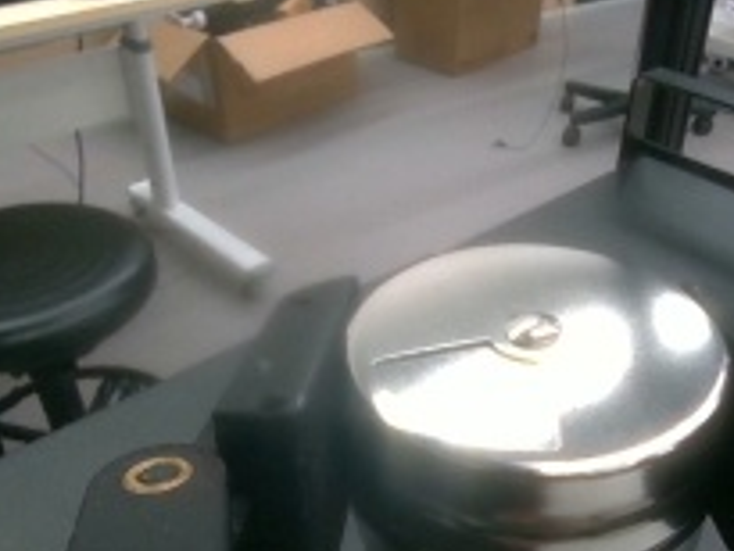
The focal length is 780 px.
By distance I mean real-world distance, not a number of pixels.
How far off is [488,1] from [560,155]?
699 mm

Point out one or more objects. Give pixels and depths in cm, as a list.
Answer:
- steel canister (538,477): 6.0 cm

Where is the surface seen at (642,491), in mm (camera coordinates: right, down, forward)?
(23, 18, 62)

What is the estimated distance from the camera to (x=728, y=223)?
10.68 inches

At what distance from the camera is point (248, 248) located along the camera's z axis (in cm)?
167.1

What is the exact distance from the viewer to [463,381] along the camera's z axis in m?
0.069

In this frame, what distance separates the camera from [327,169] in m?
2.084

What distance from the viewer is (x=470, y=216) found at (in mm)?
1890

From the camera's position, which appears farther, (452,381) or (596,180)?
(596,180)

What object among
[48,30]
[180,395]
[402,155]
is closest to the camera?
[180,395]

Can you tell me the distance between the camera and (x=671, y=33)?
4.149ft

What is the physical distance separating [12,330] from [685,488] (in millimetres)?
898

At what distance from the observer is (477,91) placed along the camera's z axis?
253.2 centimetres

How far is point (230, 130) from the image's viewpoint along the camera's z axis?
2184 mm

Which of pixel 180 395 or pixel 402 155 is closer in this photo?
pixel 180 395

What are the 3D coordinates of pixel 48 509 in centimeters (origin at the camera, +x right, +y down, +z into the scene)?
(-6.9, 5.1, 17.3)

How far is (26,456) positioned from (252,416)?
0.455 ft

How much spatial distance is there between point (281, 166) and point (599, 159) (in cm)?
87.7
